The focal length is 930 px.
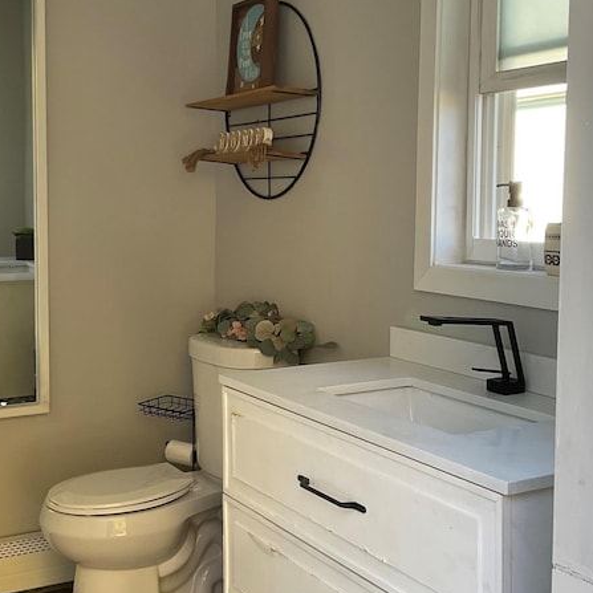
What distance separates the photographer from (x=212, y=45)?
314cm

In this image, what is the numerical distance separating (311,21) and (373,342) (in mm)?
935

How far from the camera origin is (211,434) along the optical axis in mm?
2764

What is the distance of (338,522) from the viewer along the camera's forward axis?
5.85 feet

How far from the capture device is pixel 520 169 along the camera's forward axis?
2174 mm

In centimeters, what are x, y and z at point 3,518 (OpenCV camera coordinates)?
(-92, 69, 291)

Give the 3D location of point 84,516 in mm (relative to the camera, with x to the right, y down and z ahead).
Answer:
(-559, 580, 2457)

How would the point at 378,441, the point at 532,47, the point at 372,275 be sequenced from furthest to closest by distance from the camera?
the point at 372,275 → the point at 532,47 → the point at 378,441

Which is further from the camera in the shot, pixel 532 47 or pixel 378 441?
pixel 532 47

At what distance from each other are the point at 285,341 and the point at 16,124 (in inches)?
42.7

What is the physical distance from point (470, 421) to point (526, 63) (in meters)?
0.82

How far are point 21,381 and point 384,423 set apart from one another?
1.57m

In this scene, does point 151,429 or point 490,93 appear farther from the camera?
point 151,429

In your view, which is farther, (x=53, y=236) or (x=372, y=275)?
(x=53, y=236)

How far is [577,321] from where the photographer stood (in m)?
0.88

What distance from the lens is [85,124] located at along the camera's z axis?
2946 millimetres

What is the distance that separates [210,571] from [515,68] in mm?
1626

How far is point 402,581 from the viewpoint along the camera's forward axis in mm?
1632

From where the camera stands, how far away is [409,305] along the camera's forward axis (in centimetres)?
236

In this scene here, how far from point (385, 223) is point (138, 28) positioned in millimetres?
1175

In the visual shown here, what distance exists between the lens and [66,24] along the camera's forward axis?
2884mm

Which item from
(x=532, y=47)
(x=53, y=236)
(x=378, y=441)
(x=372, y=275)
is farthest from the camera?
(x=53, y=236)

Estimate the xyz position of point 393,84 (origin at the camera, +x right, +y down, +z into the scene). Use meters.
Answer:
(0.25, -0.54, 2.36)
